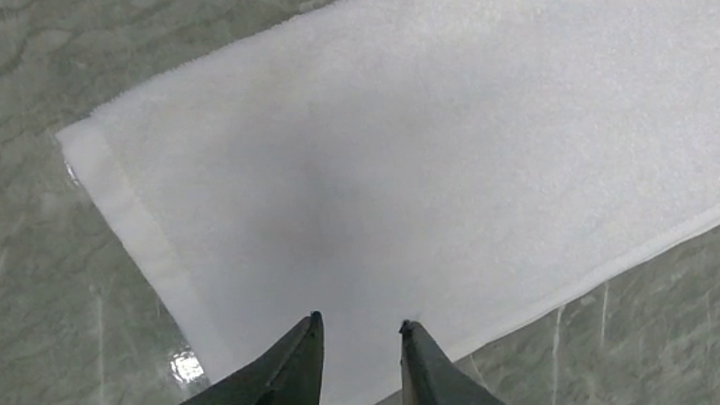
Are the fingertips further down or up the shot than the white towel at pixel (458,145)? The fingertips are further down in the shot.
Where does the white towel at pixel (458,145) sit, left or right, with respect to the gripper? Hmm, right.
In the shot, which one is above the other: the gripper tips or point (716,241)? Point (716,241) appears above the gripper tips in the shot.
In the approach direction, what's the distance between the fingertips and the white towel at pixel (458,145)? The white towel at pixel (458,145): 0.126 m.
